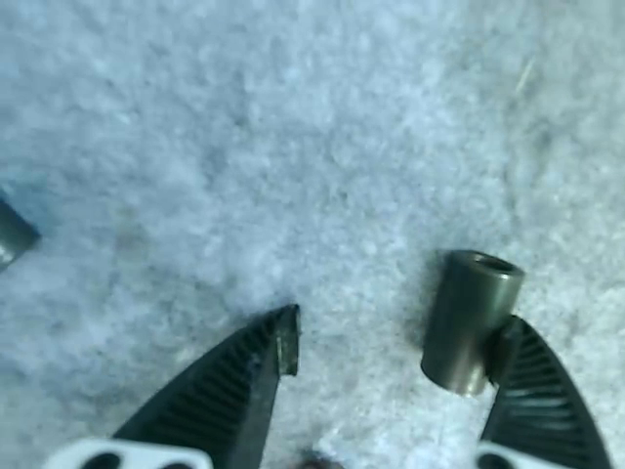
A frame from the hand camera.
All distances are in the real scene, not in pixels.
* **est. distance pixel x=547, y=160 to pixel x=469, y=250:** 3 cm
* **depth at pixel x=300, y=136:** 10 cm
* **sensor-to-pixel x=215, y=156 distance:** 10 cm
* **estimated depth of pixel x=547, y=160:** 11 cm
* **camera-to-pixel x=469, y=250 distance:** 11 cm
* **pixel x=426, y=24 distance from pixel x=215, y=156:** 5 cm
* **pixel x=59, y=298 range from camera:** 10 cm
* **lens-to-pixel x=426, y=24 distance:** 9 cm
